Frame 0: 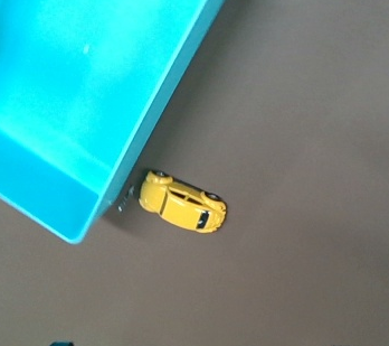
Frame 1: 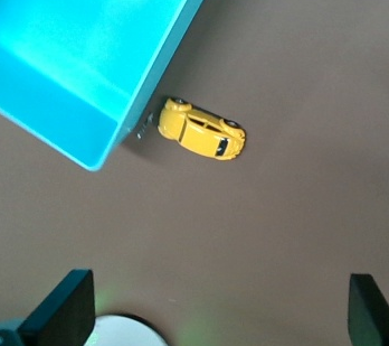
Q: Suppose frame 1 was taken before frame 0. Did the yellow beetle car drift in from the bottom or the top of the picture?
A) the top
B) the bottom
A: A) the top
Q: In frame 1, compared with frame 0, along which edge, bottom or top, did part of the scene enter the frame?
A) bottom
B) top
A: A) bottom
